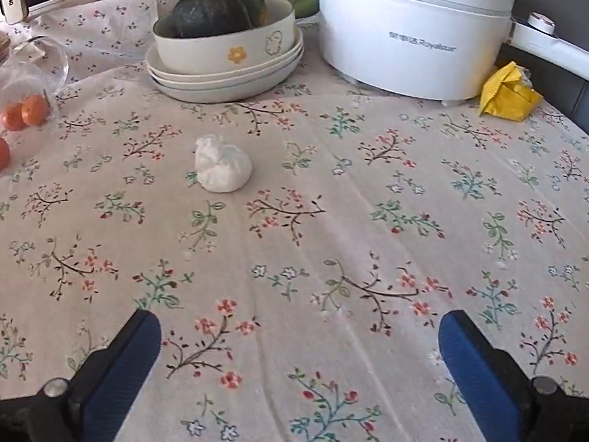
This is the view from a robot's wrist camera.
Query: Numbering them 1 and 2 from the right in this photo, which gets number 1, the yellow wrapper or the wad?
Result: the yellow wrapper
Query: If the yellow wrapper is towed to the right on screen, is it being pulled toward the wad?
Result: no
